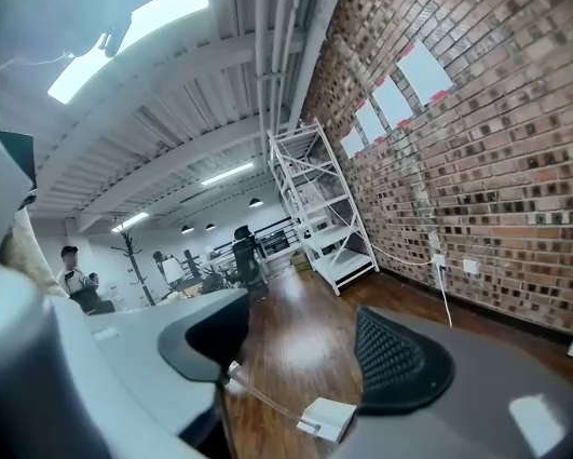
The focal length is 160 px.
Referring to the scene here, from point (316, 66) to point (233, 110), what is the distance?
5.404 ft

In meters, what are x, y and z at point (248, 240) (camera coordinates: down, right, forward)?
(0.171, -0.587, 2.530)

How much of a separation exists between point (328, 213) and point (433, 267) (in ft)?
6.080

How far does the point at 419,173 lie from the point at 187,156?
130.33 inches

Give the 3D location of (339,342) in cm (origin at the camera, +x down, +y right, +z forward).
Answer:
(89.8, 39.7, 112.3)

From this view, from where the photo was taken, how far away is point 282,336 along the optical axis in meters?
1.480

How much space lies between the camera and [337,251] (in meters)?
2.583

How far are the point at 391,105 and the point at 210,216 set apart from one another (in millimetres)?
4831

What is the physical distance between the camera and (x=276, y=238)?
4924mm

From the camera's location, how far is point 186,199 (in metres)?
4.447

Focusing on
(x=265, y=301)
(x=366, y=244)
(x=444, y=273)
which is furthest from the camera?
(x=265, y=301)

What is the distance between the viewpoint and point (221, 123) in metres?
2.441

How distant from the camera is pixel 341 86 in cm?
102.2

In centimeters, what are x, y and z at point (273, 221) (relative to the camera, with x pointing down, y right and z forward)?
(-22.4, -38.9, 487.3)

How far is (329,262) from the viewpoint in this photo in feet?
7.431

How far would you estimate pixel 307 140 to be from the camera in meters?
1.888

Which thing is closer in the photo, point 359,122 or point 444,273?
point 444,273

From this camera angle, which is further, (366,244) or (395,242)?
(366,244)

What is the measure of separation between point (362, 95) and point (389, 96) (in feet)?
0.869

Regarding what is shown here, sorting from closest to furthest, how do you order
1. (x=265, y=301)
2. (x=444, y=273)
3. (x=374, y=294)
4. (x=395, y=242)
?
(x=444, y=273)
(x=395, y=242)
(x=374, y=294)
(x=265, y=301)

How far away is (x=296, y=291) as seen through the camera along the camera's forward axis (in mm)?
2309

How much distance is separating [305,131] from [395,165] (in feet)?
3.755

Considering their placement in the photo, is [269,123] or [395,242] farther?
[269,123]
